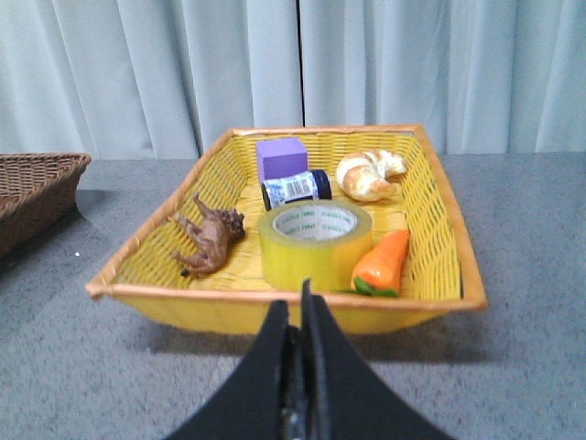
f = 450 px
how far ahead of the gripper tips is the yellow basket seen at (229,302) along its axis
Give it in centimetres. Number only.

18.9

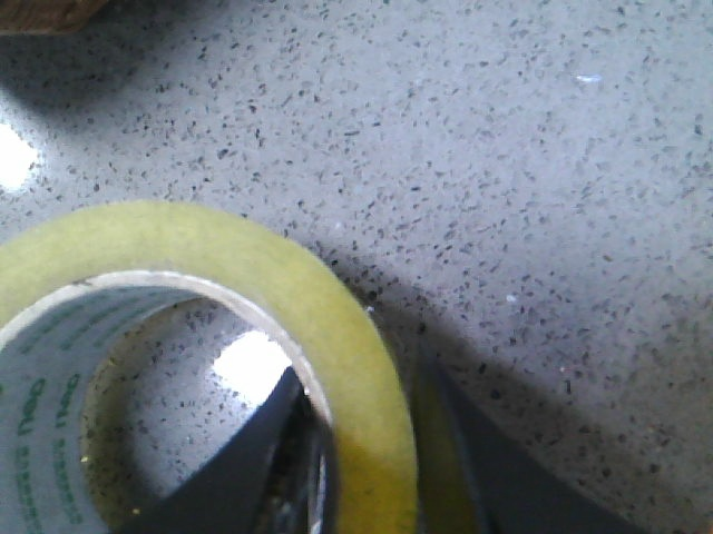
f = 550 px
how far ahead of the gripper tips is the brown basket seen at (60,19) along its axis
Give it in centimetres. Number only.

9.5

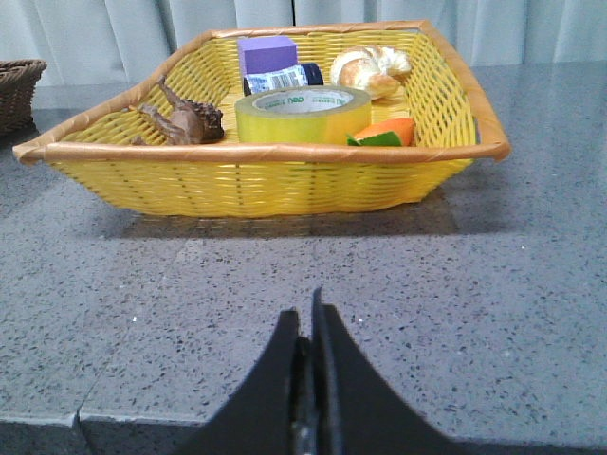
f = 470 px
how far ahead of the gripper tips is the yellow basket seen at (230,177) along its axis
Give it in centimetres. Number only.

18.5

